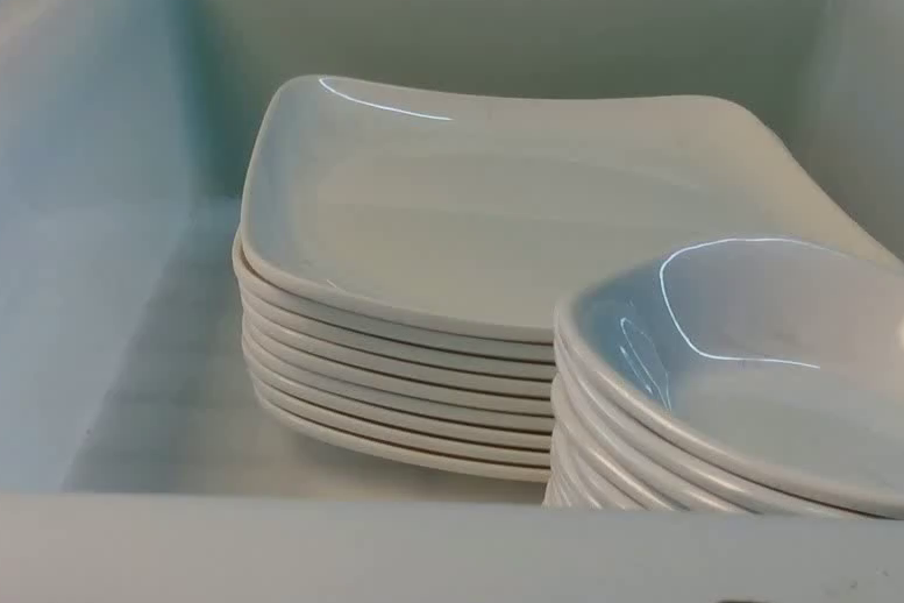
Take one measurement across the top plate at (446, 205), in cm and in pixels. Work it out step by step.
Physical span ~ 23.4 cm
Opposite edges: (243, 199), (866, 233)
Apparent span = sqrt((866 - 243)**2 + (233 - 199)**2) = 624 px
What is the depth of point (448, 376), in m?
0.34
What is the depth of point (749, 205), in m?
0.44
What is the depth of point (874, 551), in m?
0.14
